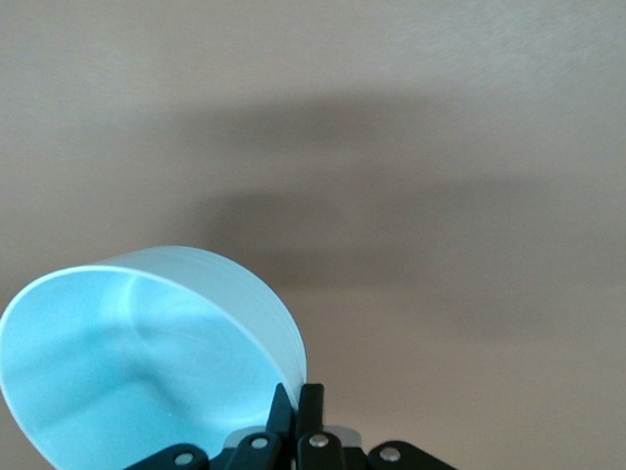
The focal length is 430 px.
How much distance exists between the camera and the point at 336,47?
26.9 cm

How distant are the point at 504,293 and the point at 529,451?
144mm

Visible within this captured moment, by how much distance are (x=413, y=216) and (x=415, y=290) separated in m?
0.056

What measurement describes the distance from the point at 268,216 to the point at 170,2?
15.0cm

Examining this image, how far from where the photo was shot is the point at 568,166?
0.853ft

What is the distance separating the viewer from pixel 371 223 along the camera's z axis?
0.980ft

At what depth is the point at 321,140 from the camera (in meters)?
0.289

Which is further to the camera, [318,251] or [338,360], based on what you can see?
[338,360]

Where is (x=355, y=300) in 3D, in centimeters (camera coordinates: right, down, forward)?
(3.2, 4.9, 32.0)

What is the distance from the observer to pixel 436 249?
11.55 inches

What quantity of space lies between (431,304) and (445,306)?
1.0 centimetres

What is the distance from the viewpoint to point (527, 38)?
244 millimetres

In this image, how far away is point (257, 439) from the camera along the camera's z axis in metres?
0.117

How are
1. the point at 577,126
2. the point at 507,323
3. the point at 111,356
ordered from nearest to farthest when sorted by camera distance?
the point at 111,356 < the point at 577,126 < the point at 507,323

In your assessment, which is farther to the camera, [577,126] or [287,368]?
[577,126]

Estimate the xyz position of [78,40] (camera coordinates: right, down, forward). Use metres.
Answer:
(-0.160, -0.132, 0.303)

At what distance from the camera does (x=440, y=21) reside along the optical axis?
0.826 ft

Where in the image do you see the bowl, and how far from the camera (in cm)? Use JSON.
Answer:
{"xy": [137, 354], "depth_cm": 19.6}
